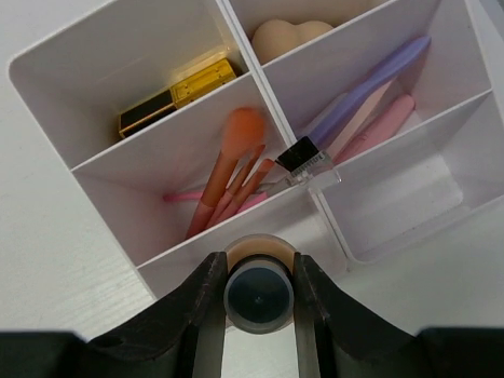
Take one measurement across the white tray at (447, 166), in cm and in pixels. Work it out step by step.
Real size ≈ 19.0 cm
Edges: (90, 199), (470, 21)
Size in the image = √((470 − 90)² + (199 − 21)²) = 420 px
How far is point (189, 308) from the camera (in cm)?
9.4
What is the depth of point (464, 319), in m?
0.267
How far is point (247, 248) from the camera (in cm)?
14.6
